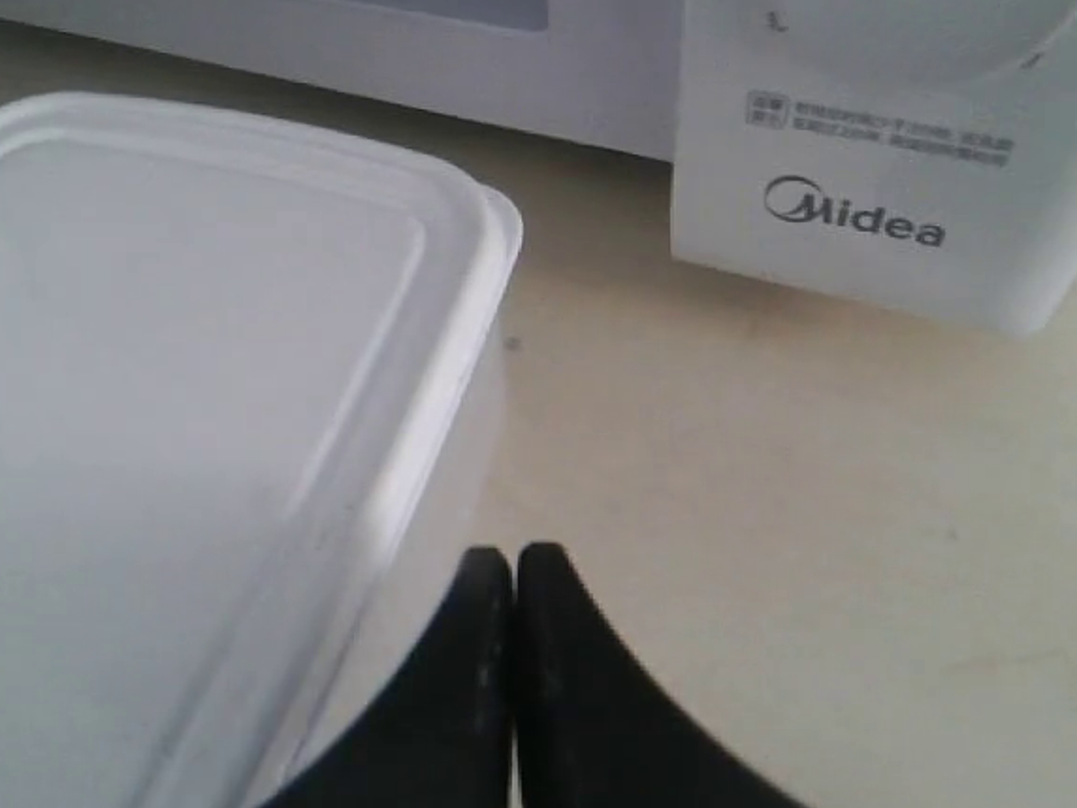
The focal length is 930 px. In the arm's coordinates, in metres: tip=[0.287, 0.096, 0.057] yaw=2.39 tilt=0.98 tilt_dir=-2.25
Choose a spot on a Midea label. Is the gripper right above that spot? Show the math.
Midea label: pixel (855, 215)
Where the gripper would land: (543, 749)
Error right in the image ≈ 0.070 m
Error up in the image ≈ 0.095 m
Image right, in the arm's axes = (cos(yaw), sin(yaw)) = (cos(2.39), sin(2.39)) = (-0.731, 0.683)
Image up, in the arm's axes = (-sin(yaw), cos(yaw)) = (-0.683, -0.731)
Move = error right × image right + error up × image up = 0.070 × (-0.731, 0.683) + 0.095 × (-0.683, -0.731) = (-0.116, -0.022) m
New position = tip + move = (0.287, 0.096) + (-0.116, -0.022) = (0.171, 0.074) m
Distance to move = √((-0.116)² + (-0.022)²) = 0.118 m
Lined up (within 0.02 m)? 0.118 ≥ 0.02, so no
